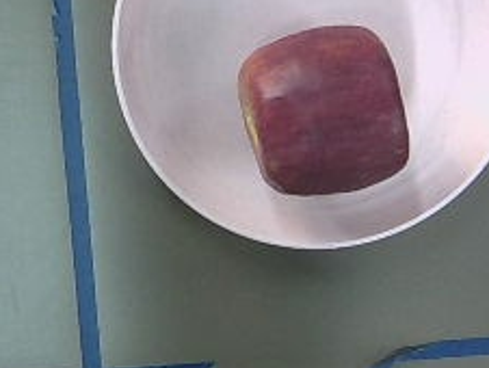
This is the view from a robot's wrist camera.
How wide is the apple at (319, 89), so I know how far to open the claw? Use centimeters. Just the number.

6.6

